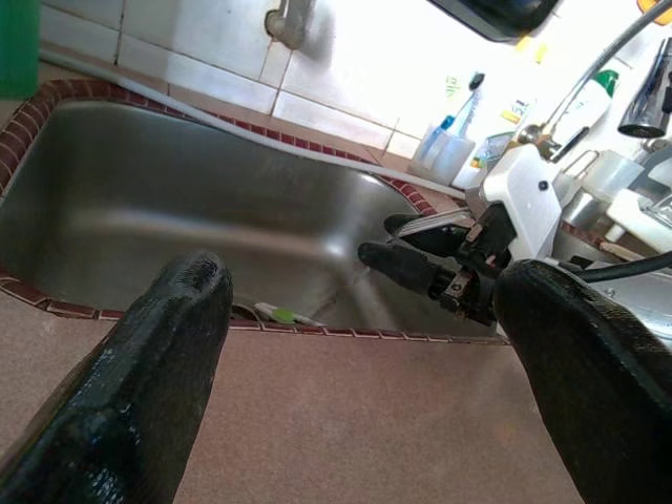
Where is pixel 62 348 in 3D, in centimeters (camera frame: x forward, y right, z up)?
(16.9, -11.2, -3.7)

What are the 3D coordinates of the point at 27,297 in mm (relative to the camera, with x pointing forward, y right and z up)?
(181, -136, -18)

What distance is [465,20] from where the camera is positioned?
1.876 ft

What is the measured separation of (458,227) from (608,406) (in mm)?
181

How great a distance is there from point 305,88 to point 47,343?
1.552 feet

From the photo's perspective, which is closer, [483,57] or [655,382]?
[655,382]

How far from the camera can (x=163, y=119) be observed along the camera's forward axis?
439mm

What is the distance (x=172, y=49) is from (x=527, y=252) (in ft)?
1.495

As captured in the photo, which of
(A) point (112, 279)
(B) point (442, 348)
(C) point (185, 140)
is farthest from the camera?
(C) point (185, 140)

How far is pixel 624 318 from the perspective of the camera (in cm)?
7.1

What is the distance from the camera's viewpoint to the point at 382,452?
0.633 feet

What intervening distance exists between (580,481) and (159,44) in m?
0.545

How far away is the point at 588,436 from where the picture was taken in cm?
7.1

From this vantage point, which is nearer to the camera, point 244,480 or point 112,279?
point 244,480

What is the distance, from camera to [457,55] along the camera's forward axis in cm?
60.7

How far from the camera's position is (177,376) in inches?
2.70

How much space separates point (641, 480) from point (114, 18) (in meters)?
0.556

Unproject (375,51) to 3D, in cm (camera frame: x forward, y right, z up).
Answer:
(56.3, 4.6, 27.2)

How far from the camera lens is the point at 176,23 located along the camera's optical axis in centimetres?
46.7

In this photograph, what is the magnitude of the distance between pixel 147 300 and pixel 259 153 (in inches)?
17.34

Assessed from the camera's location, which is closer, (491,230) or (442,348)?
(491,230)

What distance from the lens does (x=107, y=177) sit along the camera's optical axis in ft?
1.421

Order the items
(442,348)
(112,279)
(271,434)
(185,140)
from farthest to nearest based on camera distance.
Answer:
(185,140)
(112,279)
(442,348)
(271,434)
